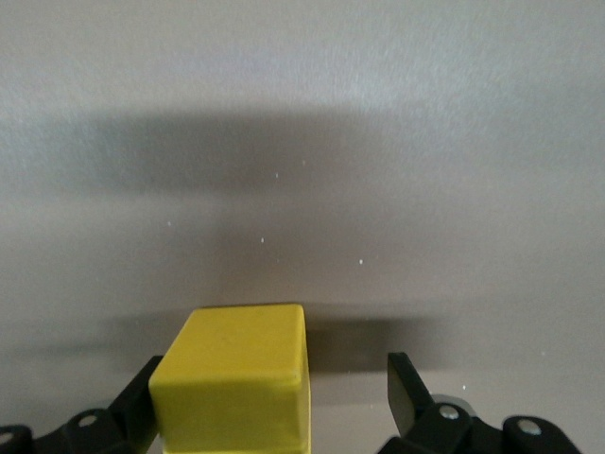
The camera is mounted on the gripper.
[request] Which is nearer to the camera, would you say: the block at (234,378) or the spot at pixel (37,189)?
[reply] Of the block at (234,378) and the spot at pixel (37,189), the lower depth value goes to the block at (234,378).
[request] Which is nearer to the camera, would you say: the spot at pixel (78,210) or the spot at pixel (315,27)?
[reply] Of the spot at pixel (78,210) and the spot at pixel (315,27), the lower depth value goes to the spot at pixel (315,27).
[request] Which is nearer to the camera, would you say: the spot at pixel (89,304) or the spot at pixel (379,66)?
[reply] Of the spot at pixel (89,304) and the spot at pixel (379,66), the lower depth value goes to the spot at pixel (379,66).
[request] From where this photo was taken, how far away is the spot at pixel (267,323)? In inches, please.
[reply] In this image, the depth of the spot at pixel (267,323) is roughly 5.7 in.
[request] What is the distance between the camera and the spot at pixel (526,172)? In inches, please.
[reply] The spot at pixel (526,172) is at a depth of 5.6 in.
